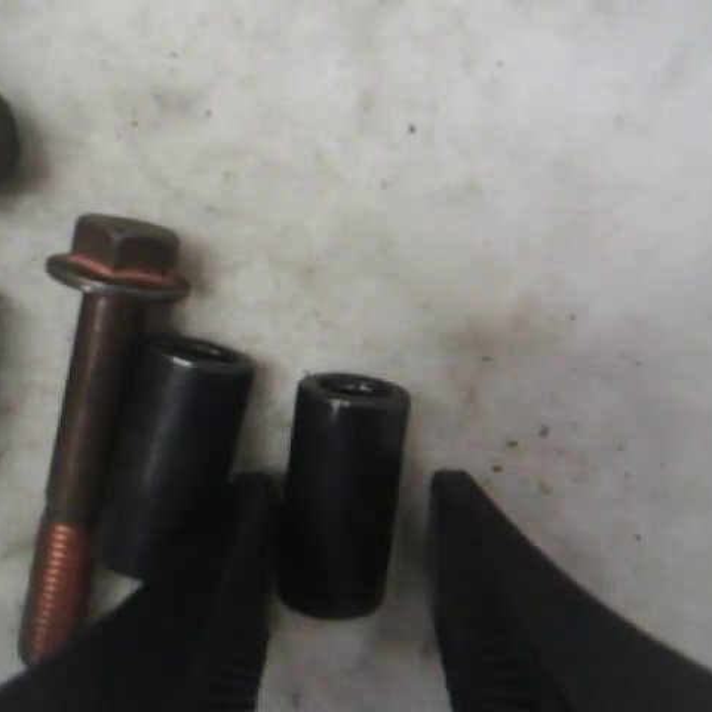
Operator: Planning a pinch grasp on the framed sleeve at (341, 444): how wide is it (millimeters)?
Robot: 17 mm
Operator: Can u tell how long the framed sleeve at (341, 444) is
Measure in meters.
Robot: 0.037 m
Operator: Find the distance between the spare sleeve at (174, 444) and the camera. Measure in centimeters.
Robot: 10.4 cm
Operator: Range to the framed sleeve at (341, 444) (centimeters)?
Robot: 10.5 cm
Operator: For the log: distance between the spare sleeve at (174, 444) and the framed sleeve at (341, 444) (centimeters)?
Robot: 2.4 cm
